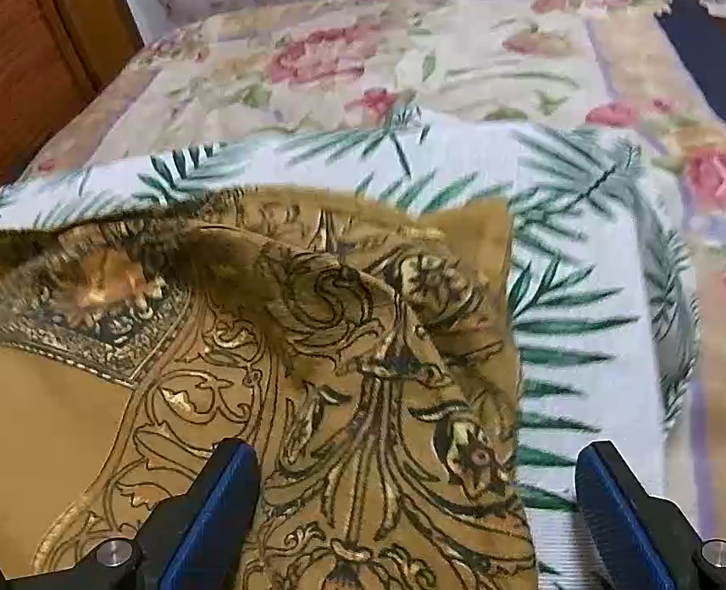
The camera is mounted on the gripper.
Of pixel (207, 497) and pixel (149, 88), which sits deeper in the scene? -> pixel (149, 88)
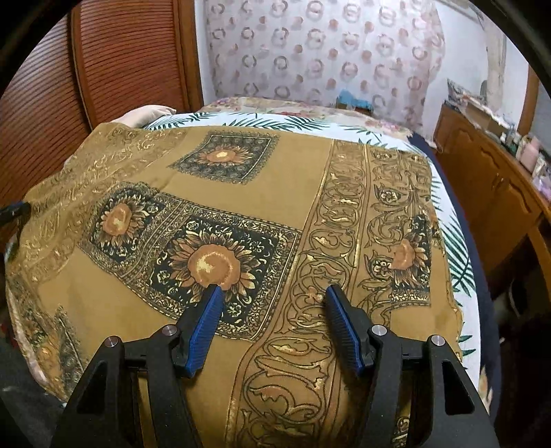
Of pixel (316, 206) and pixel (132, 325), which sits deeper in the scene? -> pixel (316, 206)
